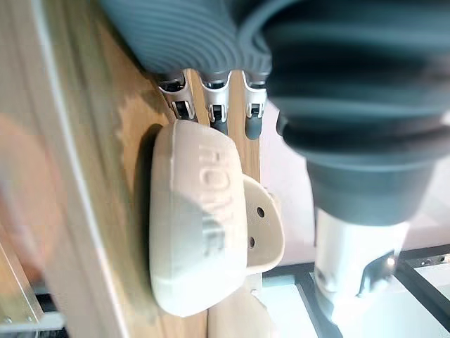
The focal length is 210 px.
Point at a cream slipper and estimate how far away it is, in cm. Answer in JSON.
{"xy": [197, 232], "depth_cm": 7.2}
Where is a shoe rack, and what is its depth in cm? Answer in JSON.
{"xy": [77, 155], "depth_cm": 5.3}
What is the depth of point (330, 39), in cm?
4.6
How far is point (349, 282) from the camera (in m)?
0.109
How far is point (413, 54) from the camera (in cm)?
4.4
